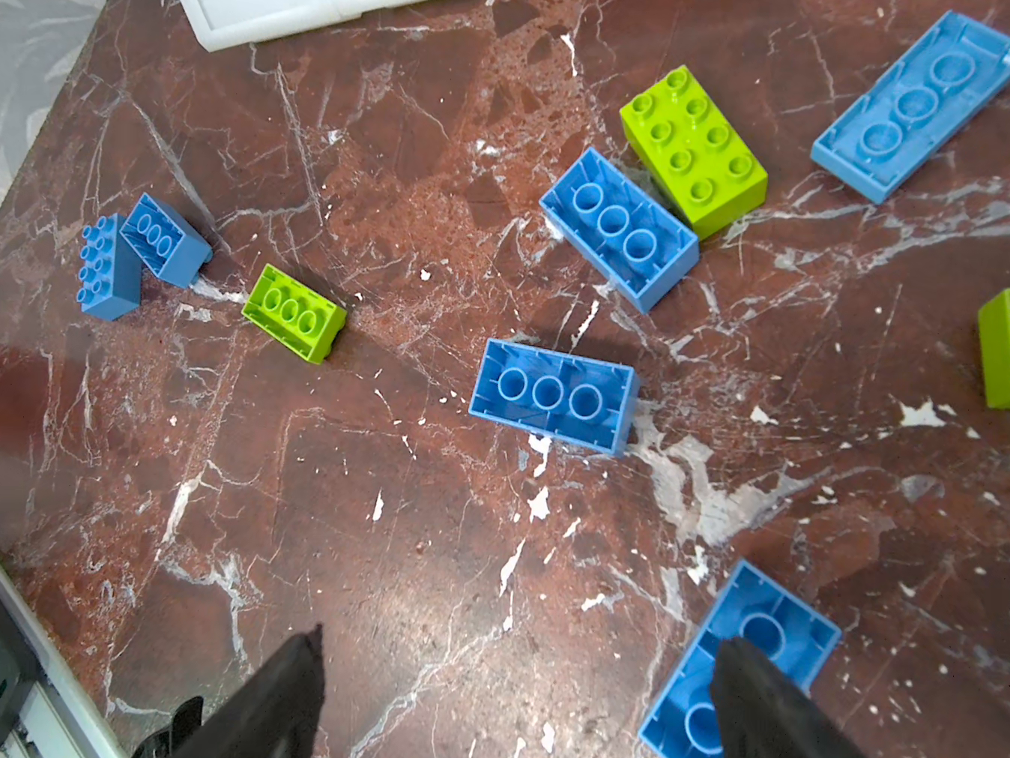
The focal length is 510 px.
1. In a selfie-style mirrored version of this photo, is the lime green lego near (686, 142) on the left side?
yes
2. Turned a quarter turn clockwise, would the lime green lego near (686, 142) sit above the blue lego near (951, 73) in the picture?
yes
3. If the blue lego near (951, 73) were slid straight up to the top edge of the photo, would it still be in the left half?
no
